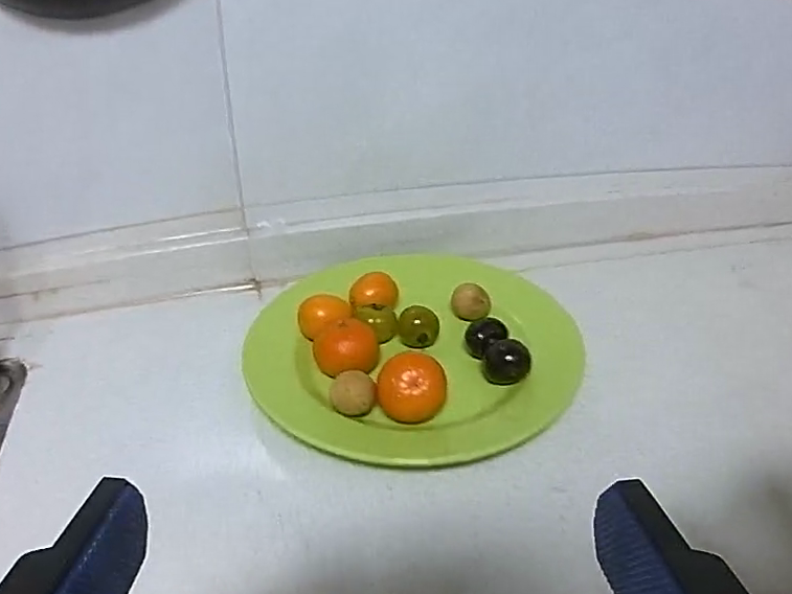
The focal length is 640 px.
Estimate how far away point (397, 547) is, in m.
0.299
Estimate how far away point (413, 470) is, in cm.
34.3
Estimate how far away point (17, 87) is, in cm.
40.1
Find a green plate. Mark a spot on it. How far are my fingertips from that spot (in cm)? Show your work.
Where the fingertips would meet: at (369, 480), depth ≈ 13.1 cm
Green plate: at (484, 417), depth ≈ 35.9 cm
Forward = object depth - fingertip depth = 35.9 - 13.1 = 22.8 cm
Right of the fingertips ≈ 6.5 cm
Down from the fingertips ≈ 2.5 cm
Straight-line distance = sqrt(forward^2 + right^2 + down^2) = sqrt(22.8^2 + 6.5^2 + 2.5^2) = 23.8 cm
